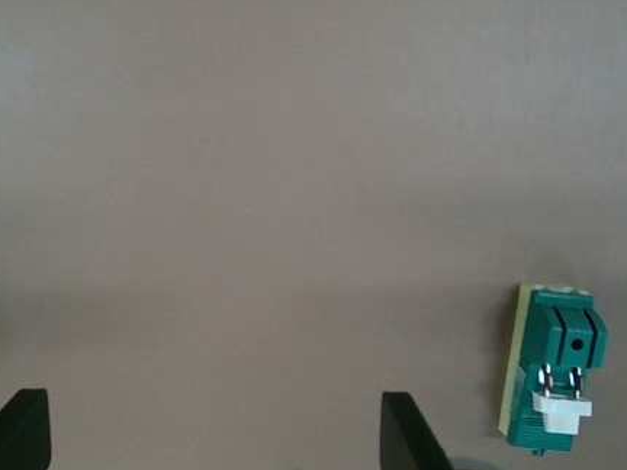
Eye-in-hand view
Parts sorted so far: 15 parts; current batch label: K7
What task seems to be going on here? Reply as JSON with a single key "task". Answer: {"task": "moving a gripper over a flat surface, possibly to pick up an object"}
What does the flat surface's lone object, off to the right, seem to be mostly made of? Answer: Mostly plastic
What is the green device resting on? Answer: A plain greyish-brown surface
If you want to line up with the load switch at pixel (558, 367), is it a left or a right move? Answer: right
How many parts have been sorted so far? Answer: So far, 15 parts have been sorted.
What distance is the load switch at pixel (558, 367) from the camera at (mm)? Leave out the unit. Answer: 399
